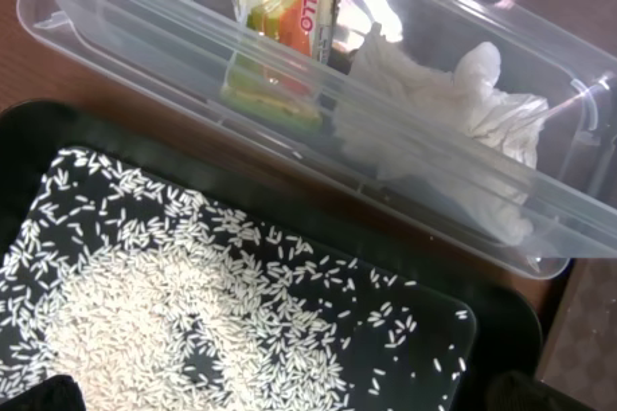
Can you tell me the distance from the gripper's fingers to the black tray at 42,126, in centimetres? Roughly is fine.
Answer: 19 centimetres
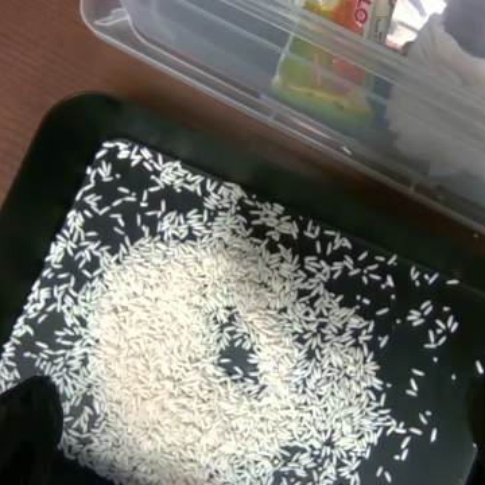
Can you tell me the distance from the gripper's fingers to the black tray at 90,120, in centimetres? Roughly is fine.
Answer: 18 centimetres
